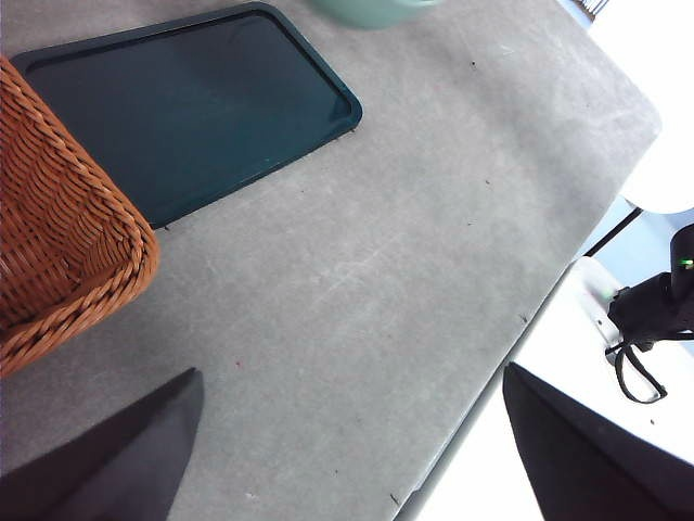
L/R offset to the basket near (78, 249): left 17 cm
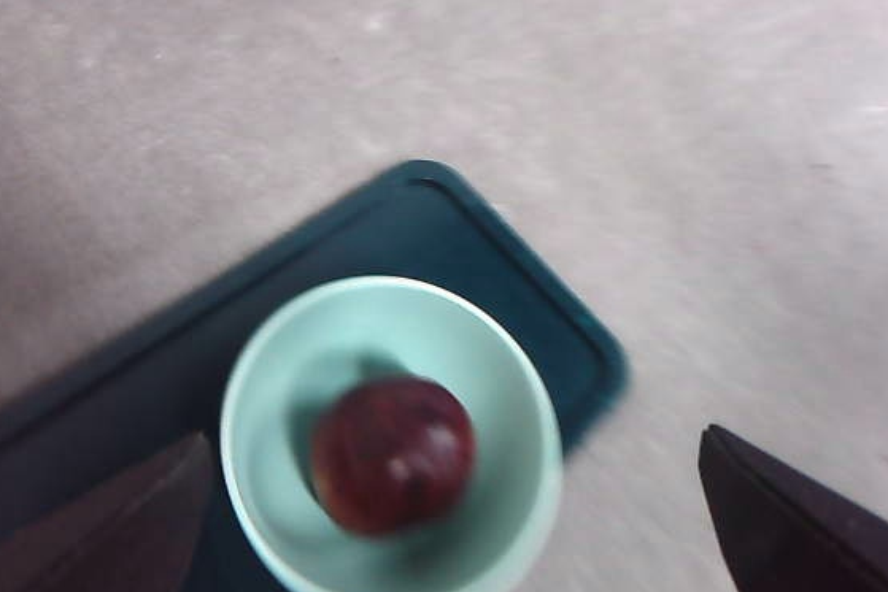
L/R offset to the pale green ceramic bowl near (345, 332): left 5 cm
